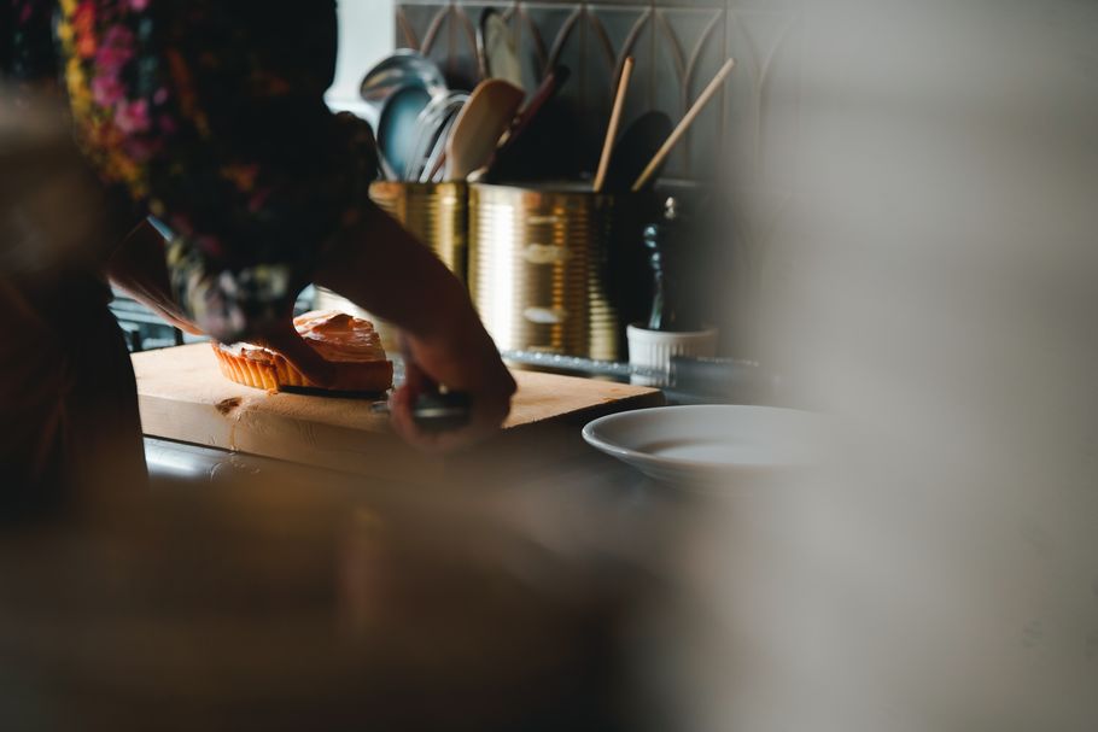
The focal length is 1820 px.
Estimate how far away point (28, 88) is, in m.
1.18
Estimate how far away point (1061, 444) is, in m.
1.30
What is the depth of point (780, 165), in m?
1.96
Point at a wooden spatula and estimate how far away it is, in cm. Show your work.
Position in the image: (482, 126)
Edges: (450, 179), (508, 82)
Size in pixels = √((508 − 450)² + (179 − 82)²) = 113 px
Physical size ≈ 12.3 cm
Distance from the camera = focal length × physical size ÷ size in pixels = 1820 × 12.3 ÷ 113 = 198.1 cm
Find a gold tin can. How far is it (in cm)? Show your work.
Position in the image: (543, 268)
Edges: (508, 186), (579, 355)
Size in pixels = √((579 − 508)² + (355 − 186)²) = 183 px
Physical size ≈ 19.3 cm
Distance from the camera = focal length × physical size ÷ size in pixels = 1820 × 19.3 ÷ 183 = 191.9 cm
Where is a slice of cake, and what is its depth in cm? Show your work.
Position in the image: (323, 340)
Edges: (218, 362), (384, 351)
Size in pixels = √((384 − 218)² + (362 − 351)²) = 166 px
Physical size ≈ 14.8 cm
Distance from the camera = focal length × physical size ÷ size in pixels = 1820 × 14.8 ÷ 166 = 162.3 cm
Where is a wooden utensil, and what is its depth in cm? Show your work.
Position in the image: (613, 123)
Edges: (596, 192), (630, 56)
Size in pixels = √((630 − 596)² + (192 − 56)²) = 140 px
Physical size ≈ 15.0 cm
Distance from the camera = focal length × physical size ÷ size in pixels = 1820 × 15.0 ÷ 140 = 195.0 cm
